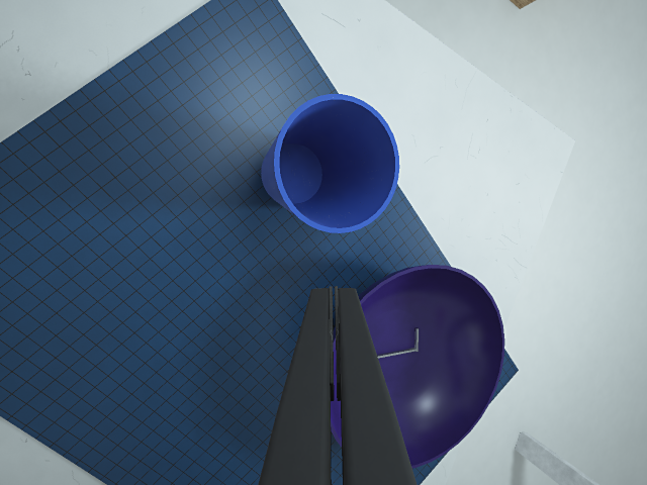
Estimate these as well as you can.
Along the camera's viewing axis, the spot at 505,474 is 1764 mm out.
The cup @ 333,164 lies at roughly 282 mm from the camera.
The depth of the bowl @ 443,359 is 369 mm.
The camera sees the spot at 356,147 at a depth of 245 mm.
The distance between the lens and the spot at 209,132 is 270 mm.
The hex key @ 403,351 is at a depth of 355 mm.
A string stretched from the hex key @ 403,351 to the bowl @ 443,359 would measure 49 mm.
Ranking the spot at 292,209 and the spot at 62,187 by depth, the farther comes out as the spot at 62,187.
